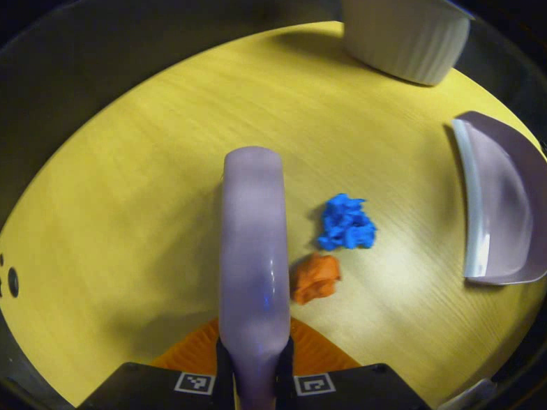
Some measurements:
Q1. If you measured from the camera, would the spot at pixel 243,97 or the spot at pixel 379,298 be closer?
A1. The spot at pixel 379,298.

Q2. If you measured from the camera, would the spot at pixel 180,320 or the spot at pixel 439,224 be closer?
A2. The spot at pixel 180,320.

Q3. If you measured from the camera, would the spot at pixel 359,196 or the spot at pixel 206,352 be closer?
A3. The spot at pixel 206,352.

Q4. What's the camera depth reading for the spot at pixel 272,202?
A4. ~12.4 centimetres.

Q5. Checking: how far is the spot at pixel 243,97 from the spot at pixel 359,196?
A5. ~16.7 centimetres.

